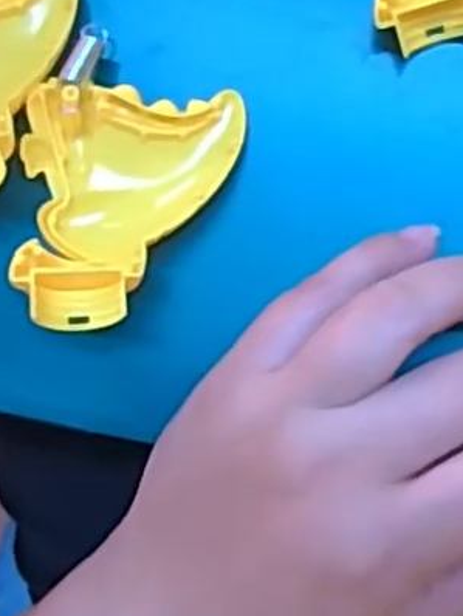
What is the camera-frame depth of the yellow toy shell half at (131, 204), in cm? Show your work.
Edge pixels: (94, 83), (94, 330)
Physical size parallel to the image plane ≈ 6.5 cm
Apparent size = 330 - 83 = 247 px
Focal length ≈ 990 px
Distance = focal length · physical size / apparent size = 990 · 6.5 / 247 = 26.1 cm
